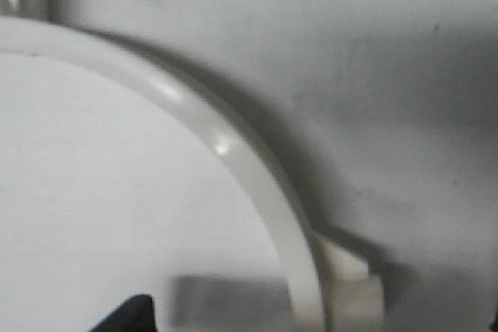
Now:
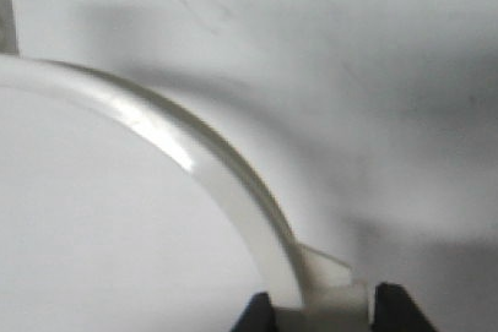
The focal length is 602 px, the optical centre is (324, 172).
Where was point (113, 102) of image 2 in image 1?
moved
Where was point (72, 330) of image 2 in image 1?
out of view
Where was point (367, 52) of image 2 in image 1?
out of view
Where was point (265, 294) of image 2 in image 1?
on the gripper
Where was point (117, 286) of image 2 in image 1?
out of view
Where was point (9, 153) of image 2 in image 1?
out of view
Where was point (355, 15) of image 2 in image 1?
out of view
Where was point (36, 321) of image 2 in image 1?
out of view
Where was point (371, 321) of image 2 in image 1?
on the gripper
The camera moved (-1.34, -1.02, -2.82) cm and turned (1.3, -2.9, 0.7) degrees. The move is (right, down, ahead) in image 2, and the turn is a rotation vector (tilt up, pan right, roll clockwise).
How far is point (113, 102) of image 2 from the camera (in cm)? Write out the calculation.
In image 1: it moved, so can't triangulate
Estimated depth ~ 10.5 cm
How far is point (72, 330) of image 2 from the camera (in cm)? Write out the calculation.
In image 1: out of view, so can't triangulate
Estimated depth ~ 16.9 cm
